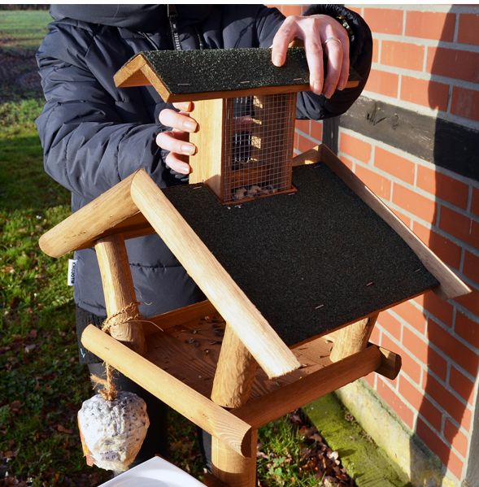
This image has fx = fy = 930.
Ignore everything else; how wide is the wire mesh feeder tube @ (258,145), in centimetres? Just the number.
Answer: 8.2
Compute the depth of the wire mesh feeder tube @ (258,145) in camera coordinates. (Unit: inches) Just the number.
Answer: 42.4
